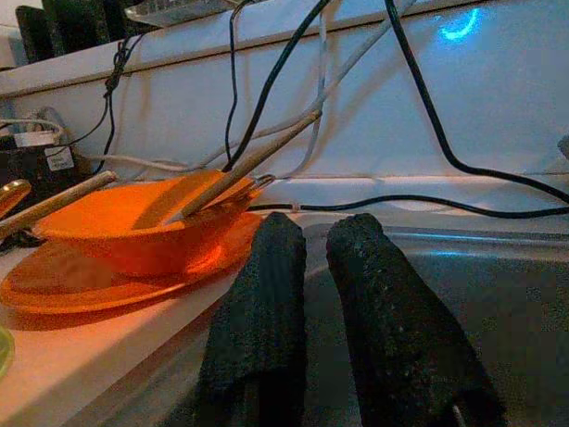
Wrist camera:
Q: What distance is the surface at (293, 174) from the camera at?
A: 17.5 inches
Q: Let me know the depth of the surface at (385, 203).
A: 15.4 inches
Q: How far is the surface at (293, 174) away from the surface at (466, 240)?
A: 8.2 inches
